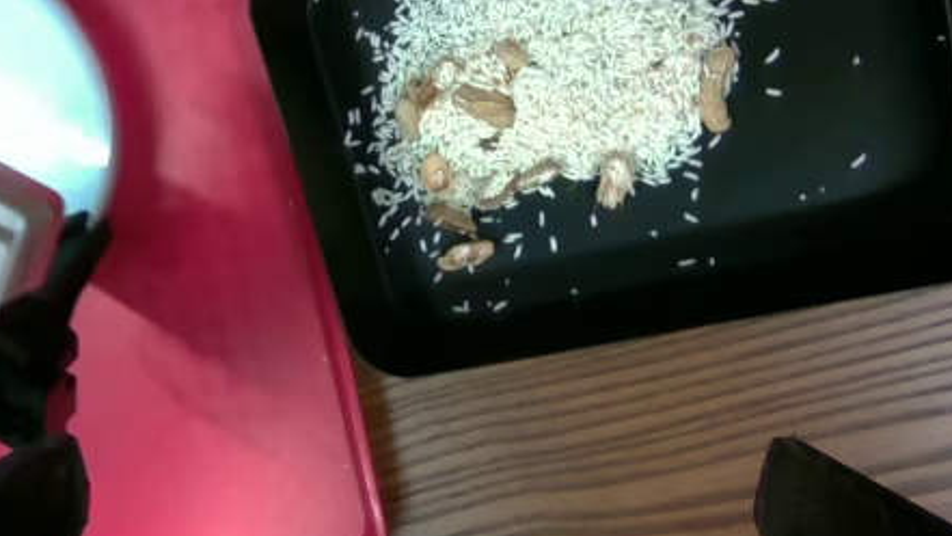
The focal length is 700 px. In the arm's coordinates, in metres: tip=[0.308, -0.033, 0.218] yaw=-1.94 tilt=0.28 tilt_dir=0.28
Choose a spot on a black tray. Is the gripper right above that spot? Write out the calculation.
Black tray: pixel (948, 212)
Spot straight below the gripper: (511, 192)
Offset right in the picture ≈ 0.175 m
Offset up in the picture ≈ -0.002 m
Picture right, in the arm's axes = (cos(yaw), sin(yaw)) = (cos(-1.94), sin(-1.94)) = (-0.361, -0.933)
Picture up, in the arm's axes = (-sin(yaw), cos(yaw)) = (0.933, -0.361)
Move = offset right × picture right + offset up × picture up = 0.175 × (-0.361, -0.933) + (-0.002) × (0.933, -0.361) = (-0.065, -0.163) m
Goal = tip + move = (0.308, -0.033) + (-0.065, -0.163) = (0.243, -0.196) m
Distance to move = √((-0.065)² + (-0.163)²) = 0.175 m
Lined up (within 0.02 m)? 0.175 ≥ 0.02, so no
